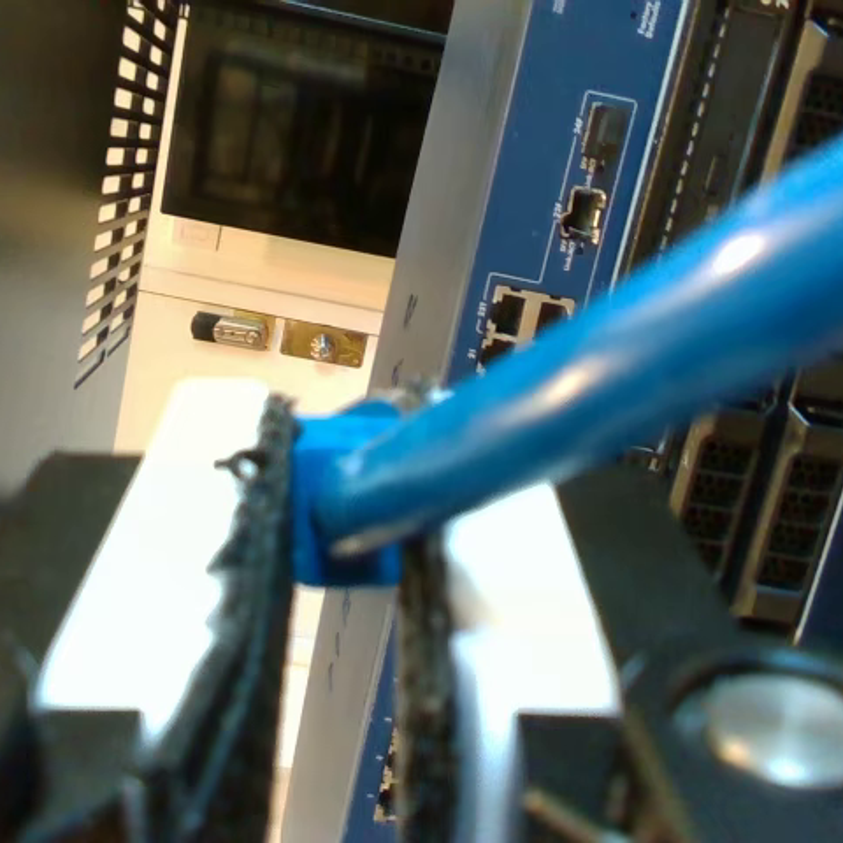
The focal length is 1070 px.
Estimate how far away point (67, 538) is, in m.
0.08
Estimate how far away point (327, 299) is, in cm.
286.1
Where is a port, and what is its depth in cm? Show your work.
Position in the image: (583, 215)
Edges: (578, 239), (588, 189)
Apparent size = sqrt((588 - 578)**2 + (239 - 189)**2) = 51 px
Real size ~ 1.5 cm
Distance = focal length * real size / apparent size = 1070 * 1.5 / 51 = 31.5 cm
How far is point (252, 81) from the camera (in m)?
2.65
